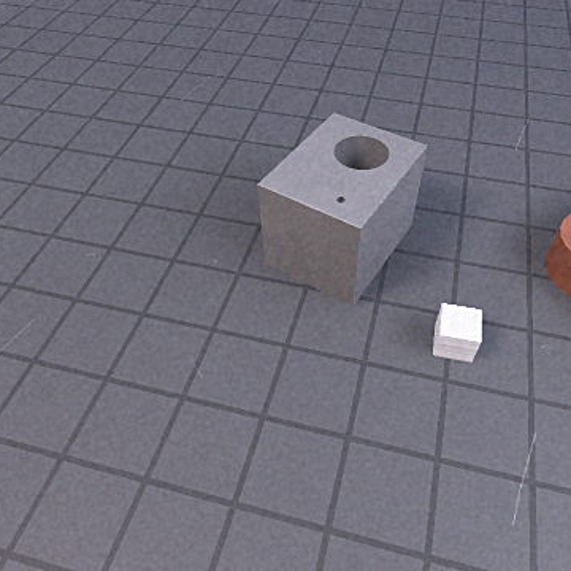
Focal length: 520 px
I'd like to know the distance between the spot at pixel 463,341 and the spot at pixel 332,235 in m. 0.091 m
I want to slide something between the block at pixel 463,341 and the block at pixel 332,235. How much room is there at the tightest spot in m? 0.048 m
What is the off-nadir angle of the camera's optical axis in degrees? 39°
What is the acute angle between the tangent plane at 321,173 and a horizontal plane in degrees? 0°
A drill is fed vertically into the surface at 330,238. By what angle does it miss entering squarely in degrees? 90°
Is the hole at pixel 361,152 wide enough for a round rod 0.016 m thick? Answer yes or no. yes
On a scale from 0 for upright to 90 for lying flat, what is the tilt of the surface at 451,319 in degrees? 90°
